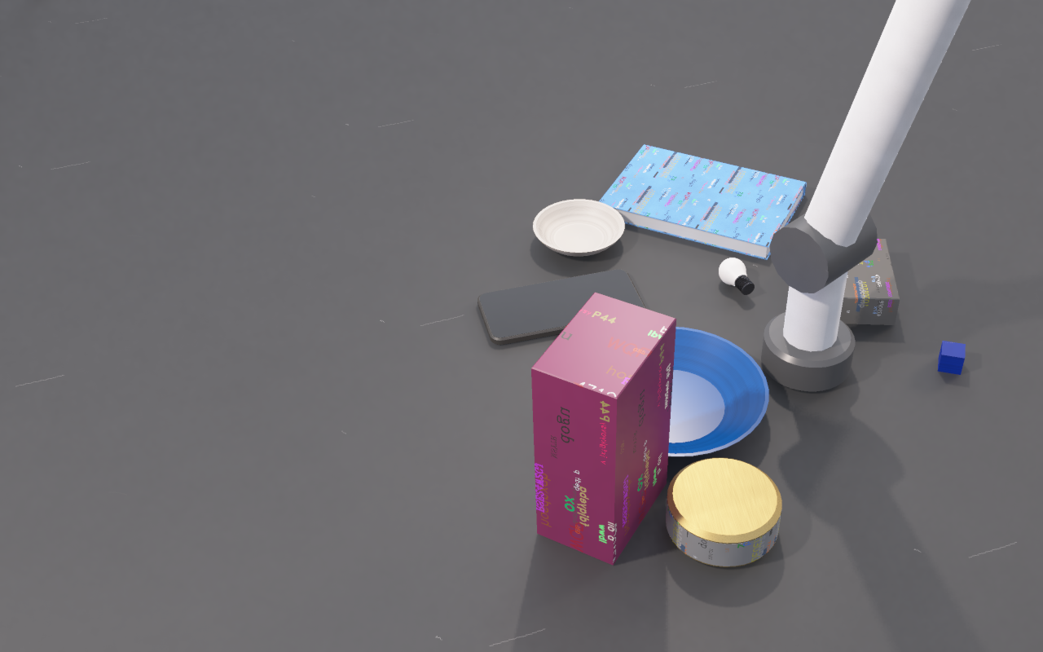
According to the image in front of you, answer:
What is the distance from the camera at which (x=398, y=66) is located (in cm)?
153.9

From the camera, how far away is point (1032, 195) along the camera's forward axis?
4.223 feet

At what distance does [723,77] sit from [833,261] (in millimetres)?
564

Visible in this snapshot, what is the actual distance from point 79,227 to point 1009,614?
0.946 m

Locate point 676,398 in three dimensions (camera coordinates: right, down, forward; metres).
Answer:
(0.131, 0.061, 1.068)

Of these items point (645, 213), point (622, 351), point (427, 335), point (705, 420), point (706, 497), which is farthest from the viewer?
point (645, 213)

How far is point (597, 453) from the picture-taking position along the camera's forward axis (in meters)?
0.871

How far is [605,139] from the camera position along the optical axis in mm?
1395

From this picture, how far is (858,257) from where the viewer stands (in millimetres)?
1006

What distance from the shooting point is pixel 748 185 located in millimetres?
1288

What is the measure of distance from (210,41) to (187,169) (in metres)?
0.302

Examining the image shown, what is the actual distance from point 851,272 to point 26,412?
0.738 m

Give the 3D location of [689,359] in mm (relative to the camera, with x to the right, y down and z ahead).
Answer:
(146, 29, 1097)

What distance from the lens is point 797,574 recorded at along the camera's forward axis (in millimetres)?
926

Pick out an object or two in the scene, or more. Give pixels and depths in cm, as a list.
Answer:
- cube (951,357): 107.6 cm
- bulb (736,275): 117.0 cm

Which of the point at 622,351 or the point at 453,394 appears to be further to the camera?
the point at 453,394

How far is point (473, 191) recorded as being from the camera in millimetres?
1324

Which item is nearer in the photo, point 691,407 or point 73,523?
point 73,523
